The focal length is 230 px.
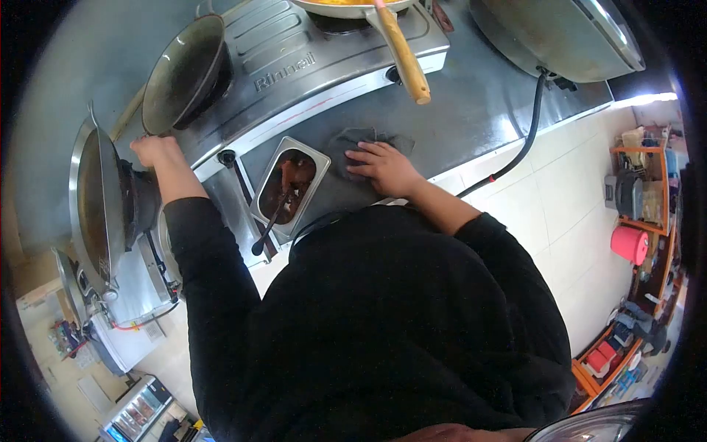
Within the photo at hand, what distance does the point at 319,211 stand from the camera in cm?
49.0

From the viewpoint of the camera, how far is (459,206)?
0.39 m

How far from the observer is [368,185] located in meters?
0.47

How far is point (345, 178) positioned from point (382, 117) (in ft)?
0.55

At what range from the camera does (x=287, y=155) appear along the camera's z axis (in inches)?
18.74

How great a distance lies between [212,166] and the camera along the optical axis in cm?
48.9

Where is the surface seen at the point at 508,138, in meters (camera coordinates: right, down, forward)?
(0.408, -0.207, 0.450)

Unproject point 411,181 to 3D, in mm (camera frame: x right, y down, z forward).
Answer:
(117, -70, 410)

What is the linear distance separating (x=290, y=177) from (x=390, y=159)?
0.21m

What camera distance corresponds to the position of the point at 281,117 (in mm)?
422

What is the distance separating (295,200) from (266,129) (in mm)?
180

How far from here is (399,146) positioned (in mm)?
476

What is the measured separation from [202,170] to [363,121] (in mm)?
401

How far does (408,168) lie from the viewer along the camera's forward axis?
1.398 ft

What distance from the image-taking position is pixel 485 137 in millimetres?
460

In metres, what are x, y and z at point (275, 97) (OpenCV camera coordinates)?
(-0.144, -0.240, 0.388)

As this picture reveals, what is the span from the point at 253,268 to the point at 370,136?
440 millimetres
